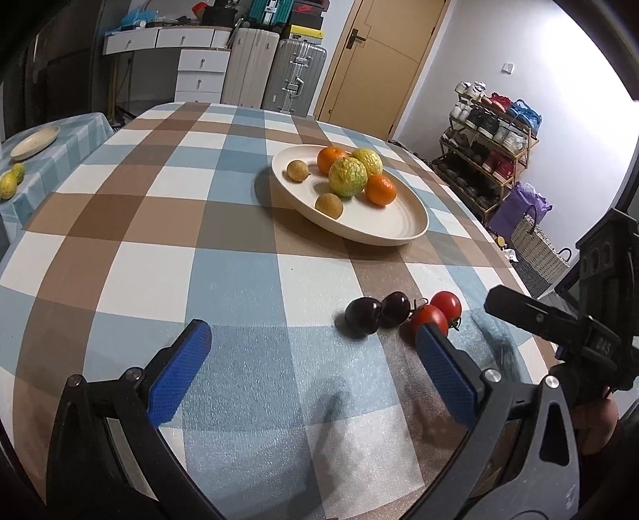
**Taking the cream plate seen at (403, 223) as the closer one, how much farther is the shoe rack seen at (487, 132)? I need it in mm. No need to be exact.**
Close to 884 millimeters.

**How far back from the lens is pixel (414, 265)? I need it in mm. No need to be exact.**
Somewhere near 245 millimeters.

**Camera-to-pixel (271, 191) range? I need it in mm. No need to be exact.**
Its depth is about 263 millimeters.

